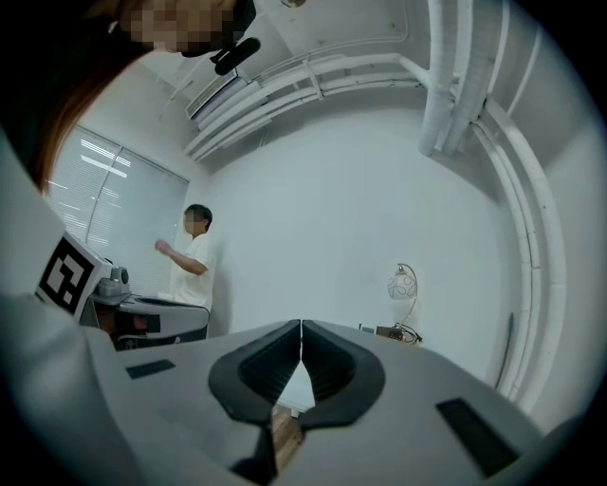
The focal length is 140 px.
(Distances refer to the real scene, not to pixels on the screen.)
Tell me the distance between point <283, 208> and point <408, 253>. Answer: Approx. 96.8 centimeters
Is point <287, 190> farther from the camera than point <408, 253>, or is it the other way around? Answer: Point <287, 190>
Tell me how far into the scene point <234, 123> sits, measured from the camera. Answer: Approx. 122.4 centimeters
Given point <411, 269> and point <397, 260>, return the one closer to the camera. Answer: Point <411, 269>
